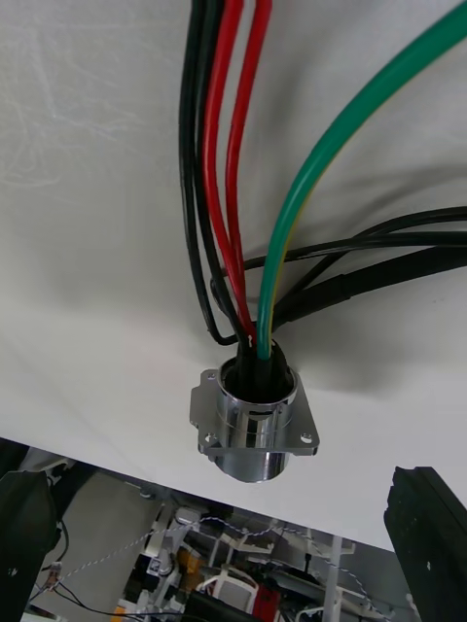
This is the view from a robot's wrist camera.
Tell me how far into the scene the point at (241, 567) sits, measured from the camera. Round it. About 281 centimetres.
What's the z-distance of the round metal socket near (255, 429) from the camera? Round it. About 9 centimetres.
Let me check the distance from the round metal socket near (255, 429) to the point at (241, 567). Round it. About 331 centimetres.
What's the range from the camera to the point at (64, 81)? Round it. About 7 centimetres.
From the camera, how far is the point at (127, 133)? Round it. About 7 centimetres.
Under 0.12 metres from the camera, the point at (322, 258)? Yes.
